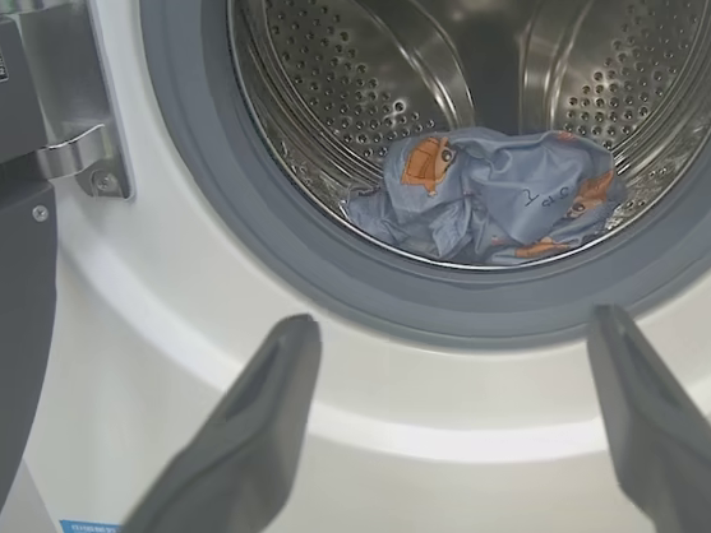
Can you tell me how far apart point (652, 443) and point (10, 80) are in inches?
11.76

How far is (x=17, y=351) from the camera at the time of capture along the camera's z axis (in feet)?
1.029

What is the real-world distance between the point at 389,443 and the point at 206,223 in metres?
0.180

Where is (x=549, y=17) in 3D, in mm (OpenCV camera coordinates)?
(193, -252, 606)

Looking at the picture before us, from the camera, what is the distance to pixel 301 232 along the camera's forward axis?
1.249ft

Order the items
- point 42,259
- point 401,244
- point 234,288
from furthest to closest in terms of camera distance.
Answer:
point 401,244, point 234,288, point 42,259

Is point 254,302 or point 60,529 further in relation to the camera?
point 60,529

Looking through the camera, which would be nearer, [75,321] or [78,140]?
[78,140]

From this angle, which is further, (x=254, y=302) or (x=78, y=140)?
(x=254, y=302)

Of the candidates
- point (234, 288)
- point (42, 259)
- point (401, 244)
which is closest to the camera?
point (42, 259)

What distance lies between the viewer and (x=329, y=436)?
0.415 m

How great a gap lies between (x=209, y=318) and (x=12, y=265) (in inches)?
4.69

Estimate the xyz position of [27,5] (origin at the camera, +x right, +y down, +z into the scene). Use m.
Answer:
(-0.140, -0.113, 0.294)

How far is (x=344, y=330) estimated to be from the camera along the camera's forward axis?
0.395 m

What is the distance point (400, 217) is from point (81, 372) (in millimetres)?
221

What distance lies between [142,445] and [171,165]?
0.194 metres

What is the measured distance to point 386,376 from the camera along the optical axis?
1.340 ft

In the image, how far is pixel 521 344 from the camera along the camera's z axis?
1.250ft

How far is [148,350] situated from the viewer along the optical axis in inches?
15.56

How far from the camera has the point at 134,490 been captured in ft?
1.514

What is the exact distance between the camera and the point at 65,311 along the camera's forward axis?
389 millimetres

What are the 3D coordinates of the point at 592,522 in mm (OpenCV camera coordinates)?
(166, 182, 425)

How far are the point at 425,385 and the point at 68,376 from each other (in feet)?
0.710
